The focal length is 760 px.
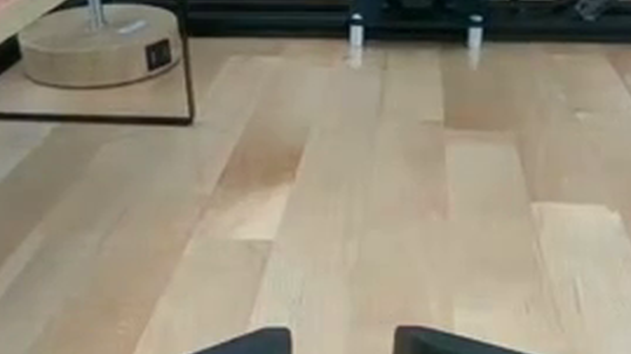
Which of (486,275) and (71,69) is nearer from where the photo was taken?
(486,275)

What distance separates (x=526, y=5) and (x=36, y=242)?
1.852ft

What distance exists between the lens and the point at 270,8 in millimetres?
838

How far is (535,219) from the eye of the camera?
0.487m

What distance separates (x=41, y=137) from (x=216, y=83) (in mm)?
184

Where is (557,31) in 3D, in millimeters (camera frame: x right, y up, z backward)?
(247, 148, -808)

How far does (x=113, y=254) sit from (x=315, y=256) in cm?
12.1

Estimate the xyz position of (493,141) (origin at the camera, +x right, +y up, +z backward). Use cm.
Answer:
(13.5, 2.6, -59.4)

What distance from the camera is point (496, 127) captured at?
24.59 inches

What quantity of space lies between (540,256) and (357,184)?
139mm

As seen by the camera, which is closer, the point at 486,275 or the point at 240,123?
the point at 486,275

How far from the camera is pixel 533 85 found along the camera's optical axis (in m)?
0.715

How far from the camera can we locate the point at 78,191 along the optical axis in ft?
1.706

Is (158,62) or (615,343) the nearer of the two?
(615,343)

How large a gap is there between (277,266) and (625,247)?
0.675ft

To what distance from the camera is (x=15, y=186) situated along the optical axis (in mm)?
528

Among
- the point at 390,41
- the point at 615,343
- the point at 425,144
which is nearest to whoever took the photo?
the point at 615,343

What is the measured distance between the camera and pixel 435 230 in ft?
1.557

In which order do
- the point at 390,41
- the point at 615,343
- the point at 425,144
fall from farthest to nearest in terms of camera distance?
the point at 390,41, the point at 425,144, the point at 615,343

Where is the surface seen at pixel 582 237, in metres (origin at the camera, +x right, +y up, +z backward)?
(0.161, -0.038, -0.466)

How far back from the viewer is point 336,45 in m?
0.830

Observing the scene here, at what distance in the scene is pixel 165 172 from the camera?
548mm

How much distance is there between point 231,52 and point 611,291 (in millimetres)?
512
